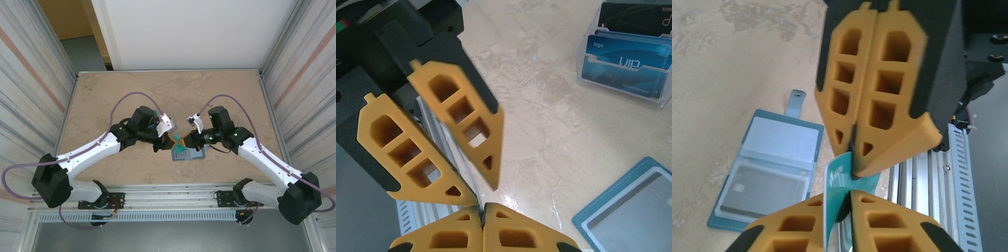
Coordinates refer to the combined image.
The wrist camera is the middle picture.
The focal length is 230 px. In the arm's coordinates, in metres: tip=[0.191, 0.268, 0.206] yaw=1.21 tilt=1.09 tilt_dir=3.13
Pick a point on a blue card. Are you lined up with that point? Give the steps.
Blue card: pixel (626, 60)
Where the gripper would land if lowered vertically: (590, 243)
Error right in the picture ≈ 0.082 m
Error up in the picture ≈ 0.175 m
Picture right, in the arm's axes = (cos(yaw), sin(yaw)) = (cos(1.21), sin(1.21)) = (0.353, 0.936)
Picture up, in the arm's axes = (-sin(yaw), cos(yaw)) = (-0.936, 0.353)
Move = error right × picture right + error up × picture up = 0.082 × (0.353, 0.936) + 0.175 × (-0.936, 0.353) = (-0.135, 0.139) m
Goal = tip + move = (0.191, 0.268) + (-0.135, 0.139) = (0.056, 0.407) m
Length of the move = √((-0.135)² + 0.139²) = 0.194 m
Lined up (within 0.02 m)? 0.194 ≥ 0.02, so no
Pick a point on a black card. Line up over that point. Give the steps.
Black card: pixel (634, 16)
Where the gripper would land if lowered vertically: (590, 243)
Error right in the picture ≈ 0.102 m
Error up in the picture ≈ 0.211 m
Picture right, in the arm's axes = (cos(yaw), sin(yaw)) = (cos(1.21), sin(1.21)) = (0.353, 0.936)
Picture up, in the arm's axes = (-sin(yaw), cos(yaw)) = (-0.936, 0.353)
Move = error right × picture right + error up × picture up = 0.102 × (0.353, 0.936) + 0.211 × (-0.936, 0.353) = (-0.161, 0.170) m
Goal = tip + move = (0.191, 0.268) + (-0.161, 0.170) = (0.030, 0.438) m
Length of the move = √((-0.161)² + 0.170²) = 0.234 m
Lined up before moving (within 0.02 m)? 0.234 ≥ 0.02, so no
